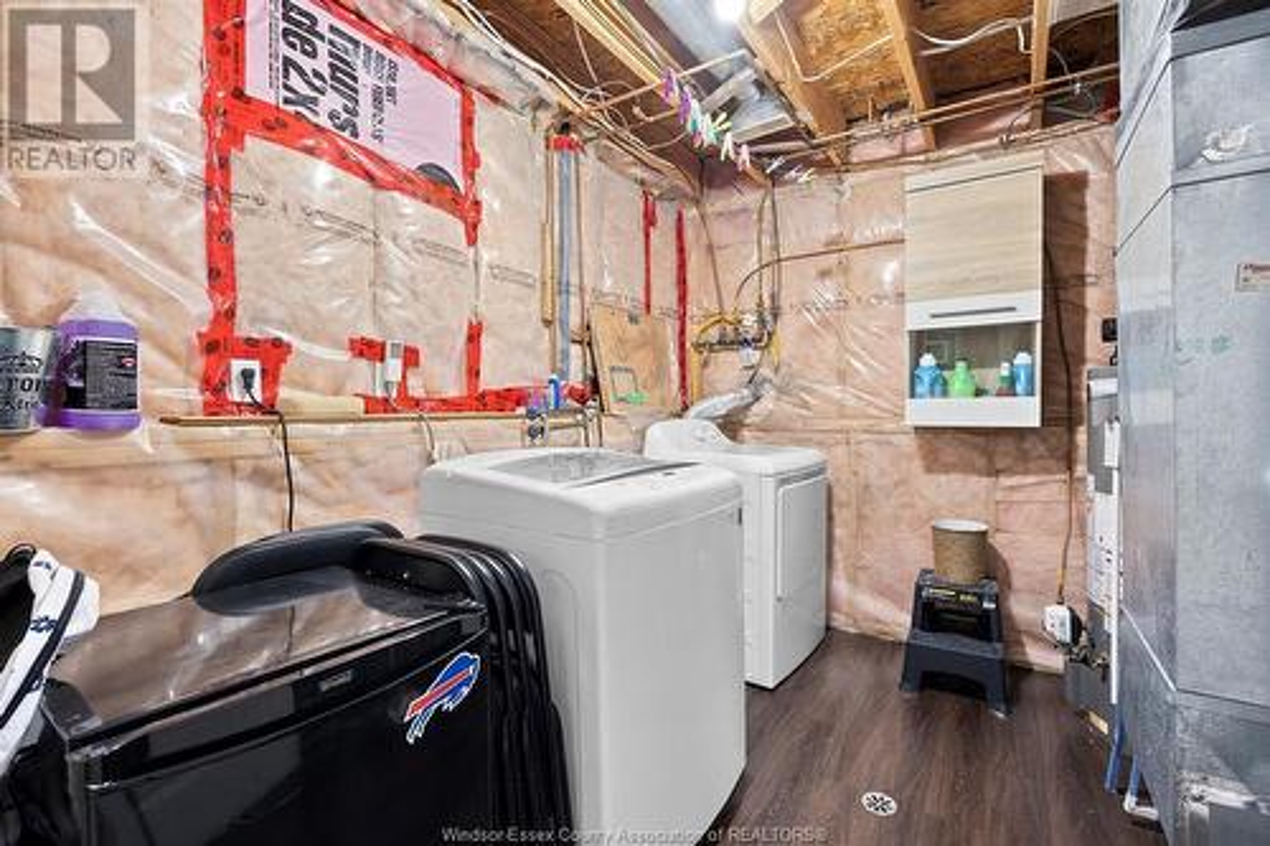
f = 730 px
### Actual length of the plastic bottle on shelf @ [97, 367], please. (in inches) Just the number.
10.5

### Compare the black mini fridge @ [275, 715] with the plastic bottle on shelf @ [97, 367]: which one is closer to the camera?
black mini fridge

